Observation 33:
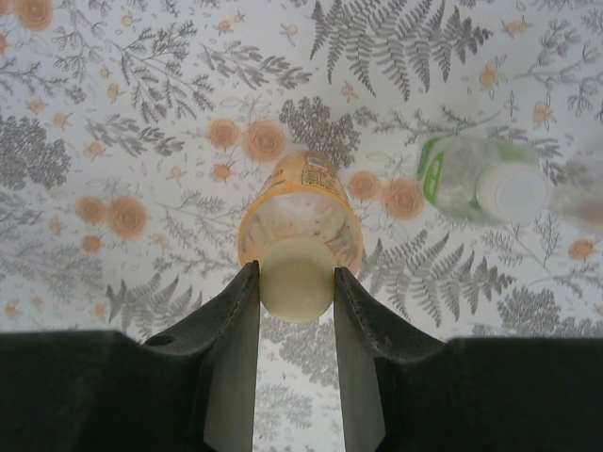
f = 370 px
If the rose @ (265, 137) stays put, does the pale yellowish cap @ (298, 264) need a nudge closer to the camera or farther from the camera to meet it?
Farther.
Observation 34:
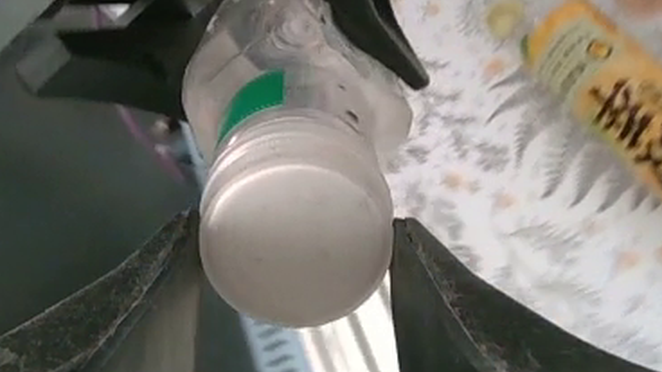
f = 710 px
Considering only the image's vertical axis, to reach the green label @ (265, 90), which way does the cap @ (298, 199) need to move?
Up.
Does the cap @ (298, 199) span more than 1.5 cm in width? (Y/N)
Y.
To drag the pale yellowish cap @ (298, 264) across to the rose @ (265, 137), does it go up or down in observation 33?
Up.
